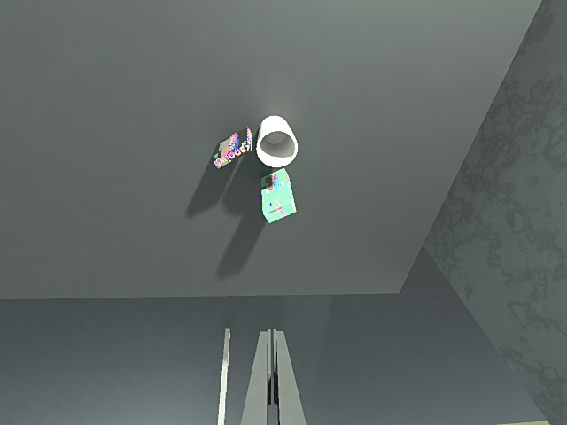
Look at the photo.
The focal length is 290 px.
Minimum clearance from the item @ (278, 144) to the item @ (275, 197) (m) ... 0.039
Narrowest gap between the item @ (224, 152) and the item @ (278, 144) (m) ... 0.007
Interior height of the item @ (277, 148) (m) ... 0.065
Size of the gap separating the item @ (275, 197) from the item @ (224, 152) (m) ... 0.077
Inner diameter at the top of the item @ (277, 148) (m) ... 0.050
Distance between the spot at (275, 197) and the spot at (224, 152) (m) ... 0.098
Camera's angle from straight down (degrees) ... 36
